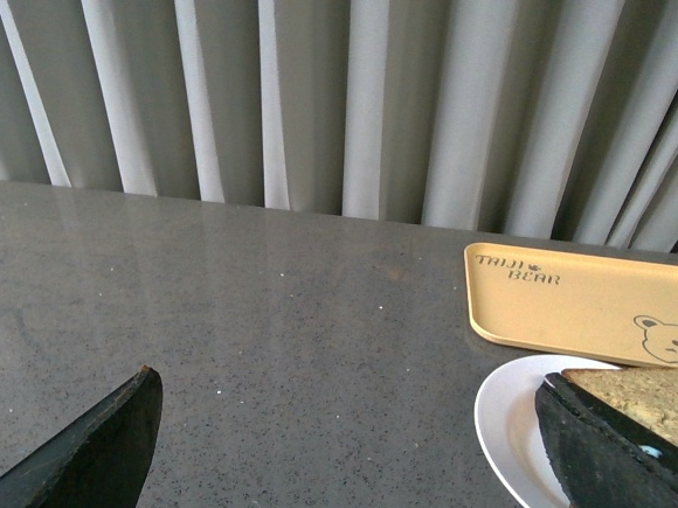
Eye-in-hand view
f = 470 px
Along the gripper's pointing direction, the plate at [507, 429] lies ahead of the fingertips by 0.186 m.
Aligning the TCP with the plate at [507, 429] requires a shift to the right.
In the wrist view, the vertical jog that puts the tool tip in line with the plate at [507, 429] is 0.215 m down.
